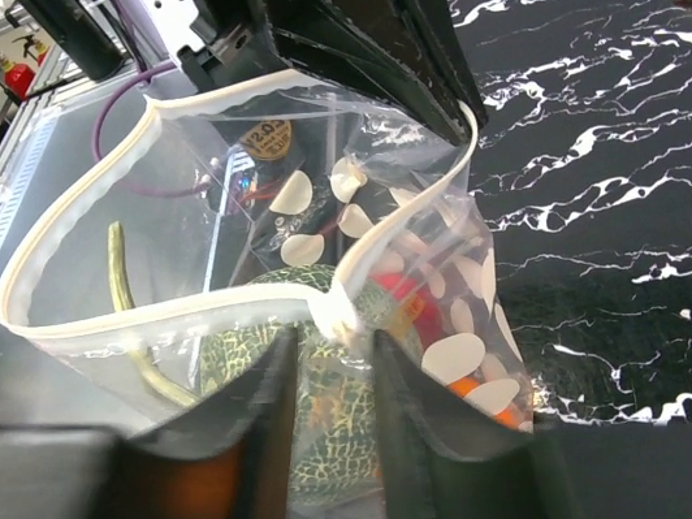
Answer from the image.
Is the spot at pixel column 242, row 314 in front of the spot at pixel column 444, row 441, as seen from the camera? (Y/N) N
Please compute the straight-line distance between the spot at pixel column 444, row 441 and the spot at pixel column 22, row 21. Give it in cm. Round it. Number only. 139
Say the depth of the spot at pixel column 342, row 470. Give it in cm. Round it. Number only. 22
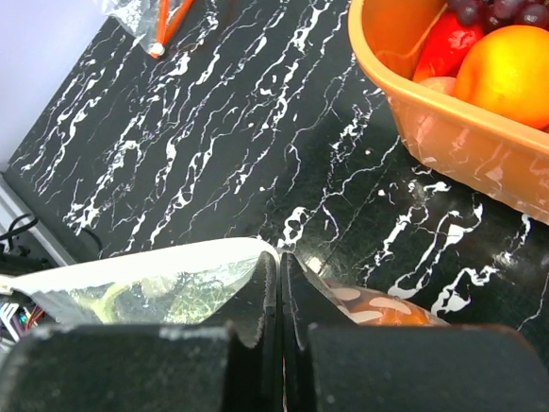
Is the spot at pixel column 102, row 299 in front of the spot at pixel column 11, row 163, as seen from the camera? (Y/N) Y
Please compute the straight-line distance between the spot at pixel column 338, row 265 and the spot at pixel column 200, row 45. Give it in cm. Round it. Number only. 39
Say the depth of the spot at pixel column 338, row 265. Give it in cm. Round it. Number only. 37
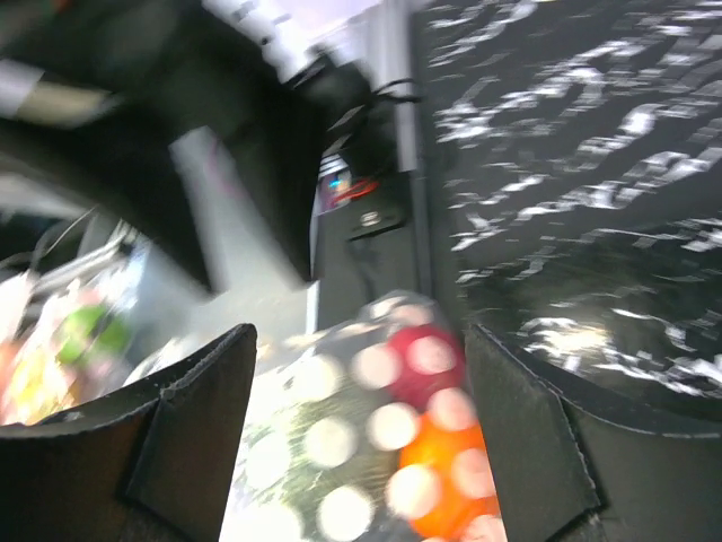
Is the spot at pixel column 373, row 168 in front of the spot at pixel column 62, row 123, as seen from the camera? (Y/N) N
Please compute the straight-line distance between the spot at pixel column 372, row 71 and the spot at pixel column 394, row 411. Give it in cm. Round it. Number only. 48
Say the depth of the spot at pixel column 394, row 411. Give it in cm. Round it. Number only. 29
